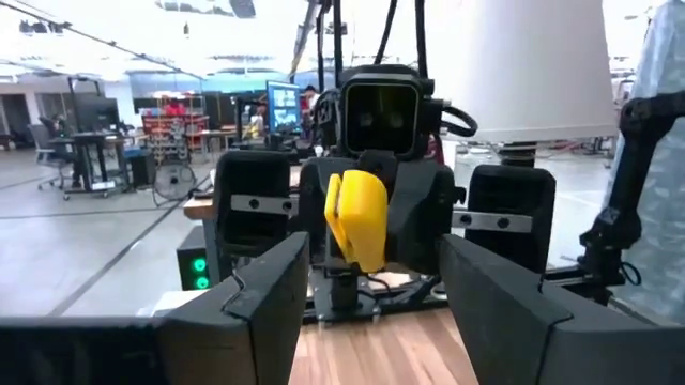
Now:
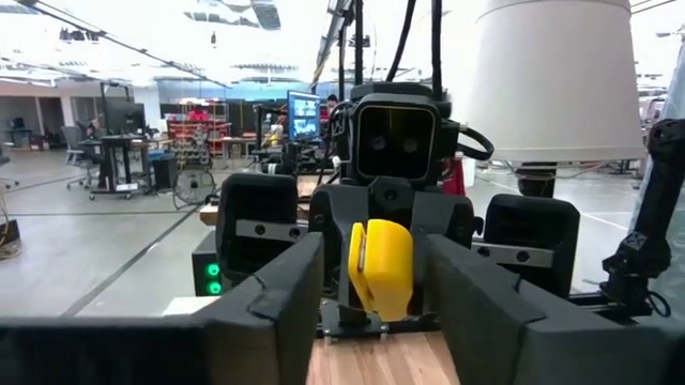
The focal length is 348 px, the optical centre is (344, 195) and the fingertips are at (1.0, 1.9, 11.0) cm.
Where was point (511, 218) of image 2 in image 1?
[492, 187]
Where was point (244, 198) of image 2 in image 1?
[238, 174]
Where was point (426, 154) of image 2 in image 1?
[411, 129]
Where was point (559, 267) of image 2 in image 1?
[537, 233]
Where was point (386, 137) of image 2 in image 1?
[373, 114]
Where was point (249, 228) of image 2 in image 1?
[244, 202]
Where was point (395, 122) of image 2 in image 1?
[381, 99]
